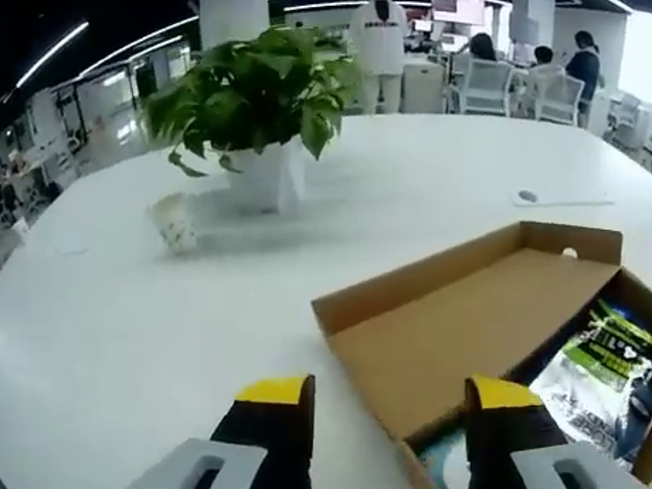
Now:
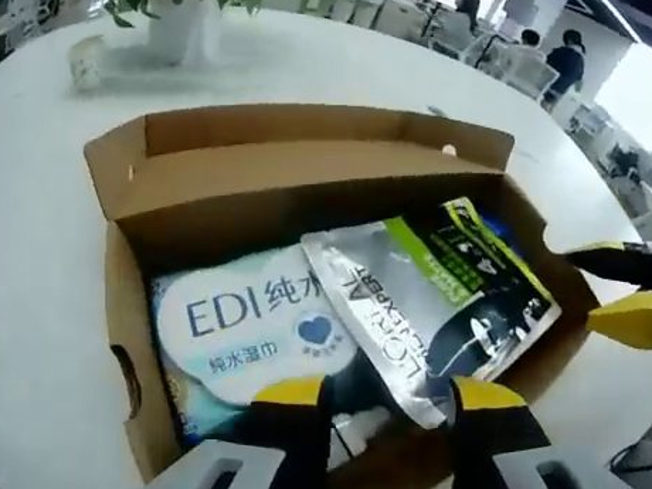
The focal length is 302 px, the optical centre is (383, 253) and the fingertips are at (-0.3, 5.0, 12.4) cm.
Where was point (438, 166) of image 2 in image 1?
[580, 287]
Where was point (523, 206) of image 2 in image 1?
[639, 288]
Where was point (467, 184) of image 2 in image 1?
[600, 291]
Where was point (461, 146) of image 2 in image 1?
[580, 249]
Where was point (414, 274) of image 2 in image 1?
[594, 383]
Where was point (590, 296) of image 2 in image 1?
out of view
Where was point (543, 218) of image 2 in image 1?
out of view
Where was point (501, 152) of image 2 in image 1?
[615, 248]
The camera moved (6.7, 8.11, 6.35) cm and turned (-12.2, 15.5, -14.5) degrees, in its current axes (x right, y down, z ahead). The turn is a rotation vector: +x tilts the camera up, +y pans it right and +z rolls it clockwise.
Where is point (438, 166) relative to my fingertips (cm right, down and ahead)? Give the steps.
Same point in image 1: (580, 287)
Lens distortion: too large to triangulate
Depth by eye ~ 22.5 cm
Right of the camera ~ 4.3 cm
Down from the camera ~ -6.8 cm
Offset = (right, down, depth) - fingertips = (4.3, -6.8, 22.5) - (-0.3, 5.0, 12.4) = (4.6, -11.8, 10.1) cm
If I closed now, would that point be between the fingertips? no
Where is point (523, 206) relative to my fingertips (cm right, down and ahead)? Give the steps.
Same point in image 1: (639, 288)
Lens distortion: too large to triangulate
Depth by eye ~ 23.9 cm
Right of the camera ~ 12.2 cm
Down from the camera ~ -4.1 cm
Offset = (right, down, depth) - fingertips = (12.2, -4.1, 23.9) - (-0.3, 5.0, 12.4) = (12.5, -9.1, 11.5) cm
If I closed now, would that point be between the fingertips? no
